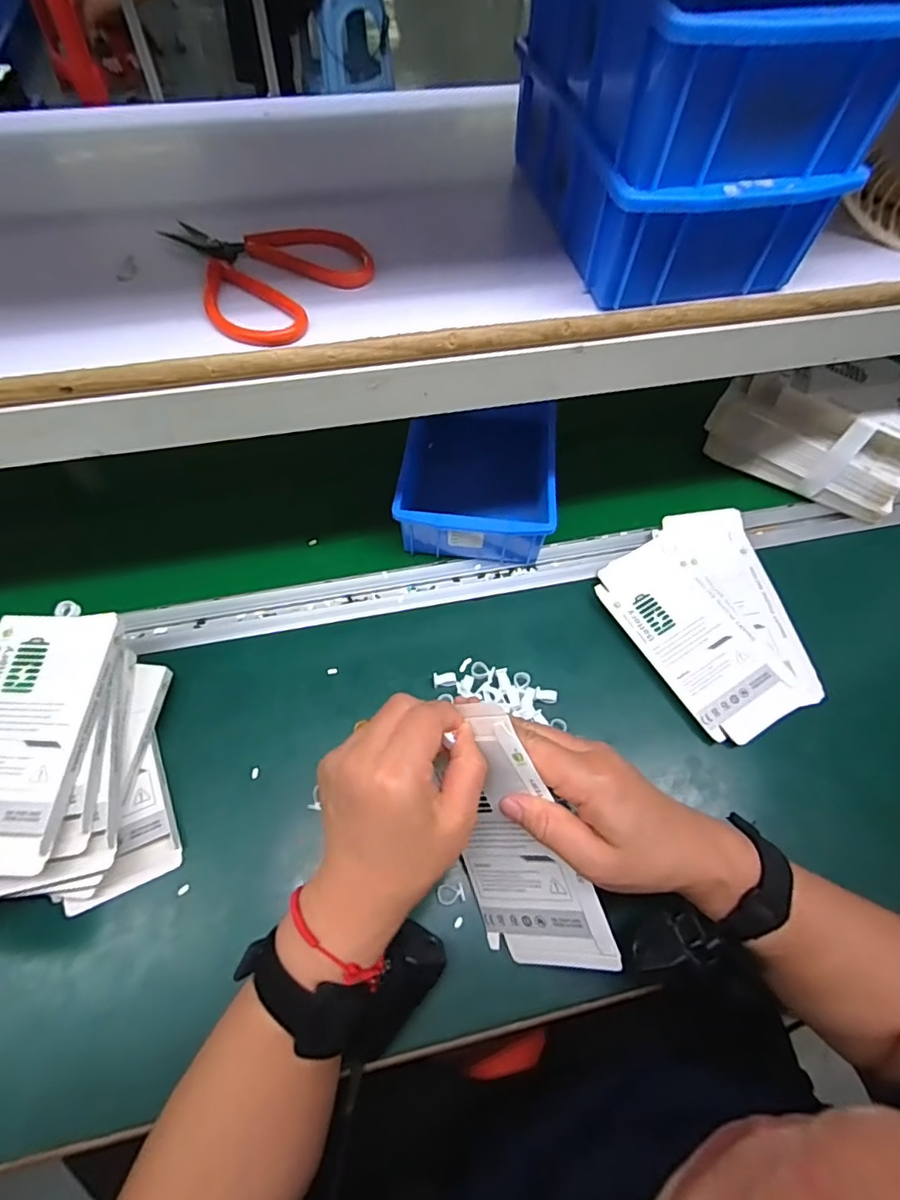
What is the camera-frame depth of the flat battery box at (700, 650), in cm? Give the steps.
Edge pixels: (625, 554), (769, 727)
Real size across the line of sight: about 18.7 cm
Size in the image = sqrt((769 - 625)^2 + (727 - 554)^2) = 225 px
Focal length: about 560 px
Distance from the camera = focal length * real size / size in the image = 560 * 18.7 / 225 = 46.5 cm
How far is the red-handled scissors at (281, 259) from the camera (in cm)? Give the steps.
Edge pixels: (161, 236), (364, 246)
Real size across the line of sight: about 11.6 cm
Size in the image = sqrt((364 - 161)^2 + (246 - 236)^2) = 203 px
Distance from the camera = focal length * real size / size in the image = 560 * 11.6 / 203 = 32.0 cm
